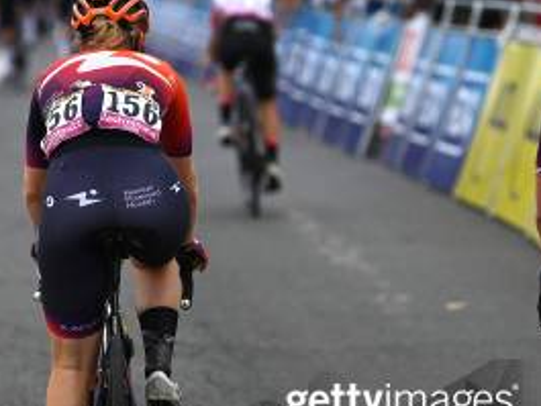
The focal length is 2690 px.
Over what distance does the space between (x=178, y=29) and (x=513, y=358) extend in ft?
95.8

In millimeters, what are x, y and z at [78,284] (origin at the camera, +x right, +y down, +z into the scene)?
(-517, 220, 7250)

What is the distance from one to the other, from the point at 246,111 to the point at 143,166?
10231mm

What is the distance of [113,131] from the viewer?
7298 millimetres

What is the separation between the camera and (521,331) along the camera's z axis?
12.4 m

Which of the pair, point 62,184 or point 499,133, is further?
point 499,133

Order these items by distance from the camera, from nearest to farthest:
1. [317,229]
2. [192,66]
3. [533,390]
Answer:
[533,390]
[317,229]
[192,66]

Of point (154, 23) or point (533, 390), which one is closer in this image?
point (533, 390)

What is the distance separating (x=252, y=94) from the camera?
1751 cm

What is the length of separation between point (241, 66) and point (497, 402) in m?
10.1

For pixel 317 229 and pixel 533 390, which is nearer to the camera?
pixel 533 390

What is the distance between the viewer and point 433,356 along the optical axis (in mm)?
11686

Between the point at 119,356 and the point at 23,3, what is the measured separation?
89.5 feet

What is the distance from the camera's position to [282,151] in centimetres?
2316

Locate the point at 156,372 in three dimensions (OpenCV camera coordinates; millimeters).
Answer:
(-320, 475, 7533)

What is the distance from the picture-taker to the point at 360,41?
23.8 metres

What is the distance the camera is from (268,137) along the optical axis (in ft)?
57.2

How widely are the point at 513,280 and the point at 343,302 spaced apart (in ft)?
4.11

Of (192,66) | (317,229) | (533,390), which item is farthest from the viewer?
(192,66)

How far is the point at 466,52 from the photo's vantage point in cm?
1951

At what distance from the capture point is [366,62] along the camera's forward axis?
23.3 m

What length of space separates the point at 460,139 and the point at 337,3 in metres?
7.37

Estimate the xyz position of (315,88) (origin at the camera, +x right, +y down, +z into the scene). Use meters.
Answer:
(0.43, -1.10, 25.96)
